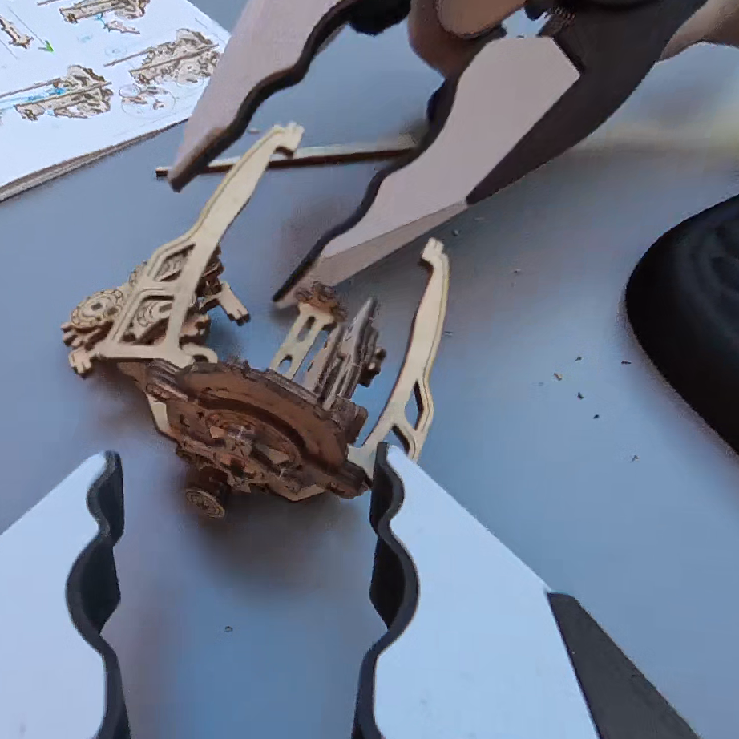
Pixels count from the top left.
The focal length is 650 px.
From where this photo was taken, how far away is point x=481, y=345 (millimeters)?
235mm
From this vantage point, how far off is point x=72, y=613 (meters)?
0.078m
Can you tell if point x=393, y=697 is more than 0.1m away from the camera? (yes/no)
no
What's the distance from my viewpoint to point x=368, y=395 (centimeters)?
21.5cm
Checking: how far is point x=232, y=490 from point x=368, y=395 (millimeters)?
58mm
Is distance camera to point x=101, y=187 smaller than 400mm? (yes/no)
yes
